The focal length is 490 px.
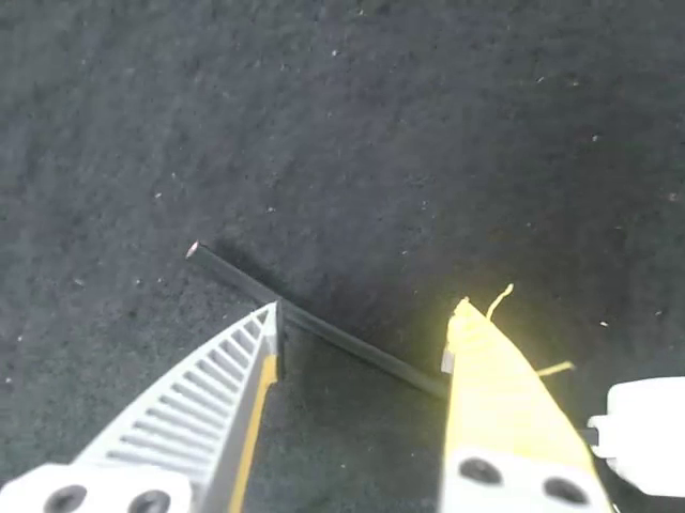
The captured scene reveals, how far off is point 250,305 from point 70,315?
0.052 meters

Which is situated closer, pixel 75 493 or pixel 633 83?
pixel 75 493

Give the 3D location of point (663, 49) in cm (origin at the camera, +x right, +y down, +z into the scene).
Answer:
(10.5, -6.3, 15.2)

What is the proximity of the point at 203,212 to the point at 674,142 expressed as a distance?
0.147 metres

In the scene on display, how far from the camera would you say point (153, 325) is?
143mm

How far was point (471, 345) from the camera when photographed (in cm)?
10.3

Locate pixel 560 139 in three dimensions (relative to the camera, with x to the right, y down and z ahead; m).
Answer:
(0.071, -0.034, 0.150)

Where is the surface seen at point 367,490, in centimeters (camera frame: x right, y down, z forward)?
(1.1, 7.2, 14.7)

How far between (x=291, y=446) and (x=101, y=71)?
124mm

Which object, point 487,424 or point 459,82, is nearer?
point 487,424

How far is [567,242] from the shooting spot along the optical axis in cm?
15.0

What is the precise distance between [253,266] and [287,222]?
0.017 metres

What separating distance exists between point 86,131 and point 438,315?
117 millimetres

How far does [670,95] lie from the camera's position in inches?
6.00

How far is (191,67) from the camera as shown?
143mm

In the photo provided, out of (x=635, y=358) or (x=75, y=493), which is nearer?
(x=75, y=493)

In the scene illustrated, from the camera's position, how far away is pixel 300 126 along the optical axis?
0.476 feet

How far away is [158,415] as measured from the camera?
0.088m

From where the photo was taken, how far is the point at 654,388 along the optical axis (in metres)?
0.136

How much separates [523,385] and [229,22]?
125 millimetres

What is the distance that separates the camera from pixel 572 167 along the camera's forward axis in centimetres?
15.0
